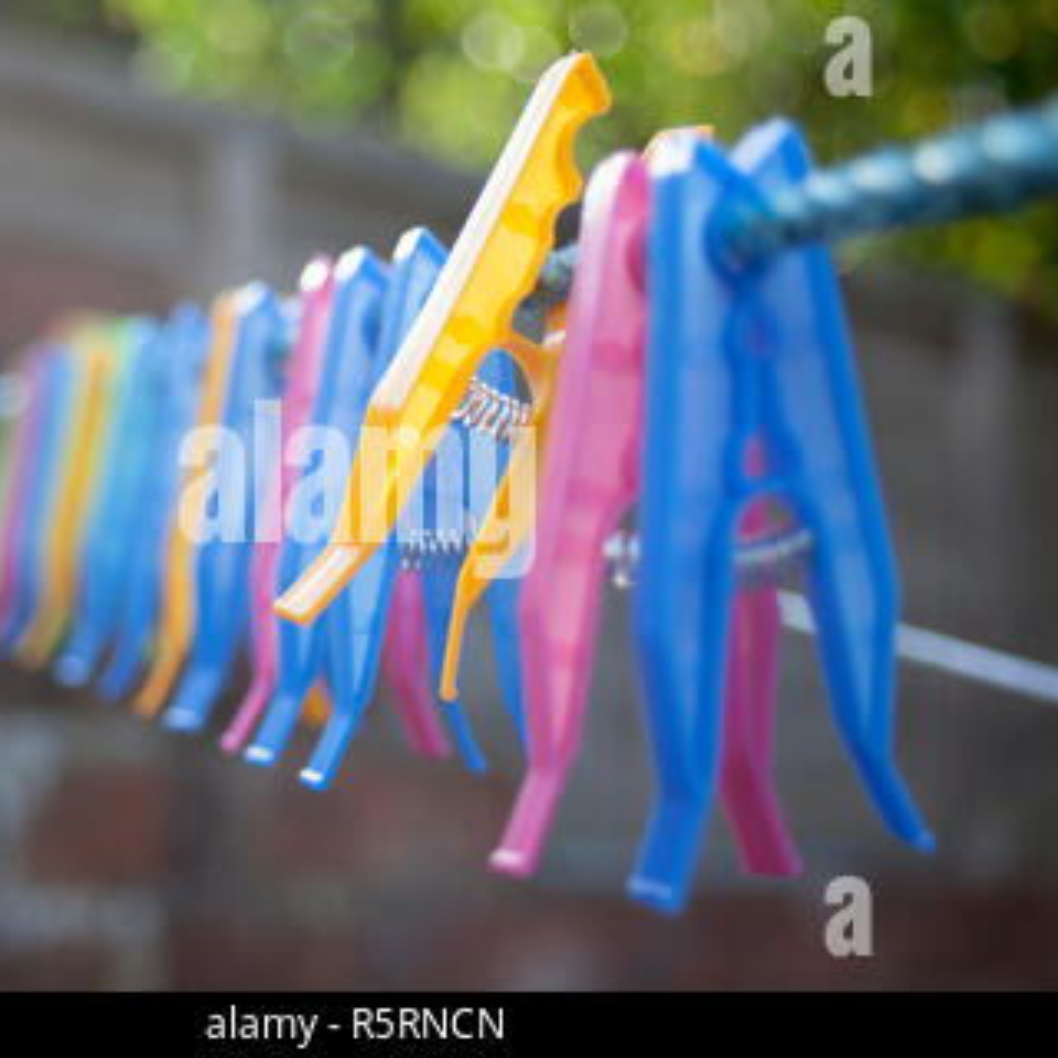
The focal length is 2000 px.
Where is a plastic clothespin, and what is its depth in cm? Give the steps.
Pixel: (735, 454)
Opposite edges: (682, 897), (742, 143)
Span in pixels = sqrt((742 - 682)^2 + (897 - 143)^2) = 756 px
True span ≈ 7.9 cm
Distance = focal length * true span / span in pixels = 2000 * 7.9 / 756 = 20.9 cm
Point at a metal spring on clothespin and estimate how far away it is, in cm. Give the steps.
Pixel: (748, 557)
Opposite edges: (606, 560), (808, 553)
Span in pixels = sqrt((808 - 606)^2 + (560 - 553)^2) = 202 px
True span ≈ 2.2 cm
Distance = focal length * true span / span in pixels = 2000 * 2.2 / 202 = 21.8 cm
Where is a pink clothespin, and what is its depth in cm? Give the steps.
Pixel: (583, 530)
Opposite edges: (590, 180), (748, 867)
Span in pixels = sqrt((748 - 590)^2 + (867 - 180)^2) = 705 px
True span ≈ 7.4 cm
Distance = focal length * true span / span in pixels = 2000 * 7.4 / 705 = 21.0 cm
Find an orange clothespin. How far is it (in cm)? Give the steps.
Pixel: (461, 325)
Opposite edges: (302, 623), (593, 61)
Span in pixels = sqrt((593 - 302)^2 + (623 - 61)^2) = 633 px
True span ≈ 6.8 cm
Distance = focal length * true span / span in pixels = 2000 * 6.8 / 633 = 21.5 cm
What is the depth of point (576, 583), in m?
0.211
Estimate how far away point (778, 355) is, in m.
0.215
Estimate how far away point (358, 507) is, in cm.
21.7
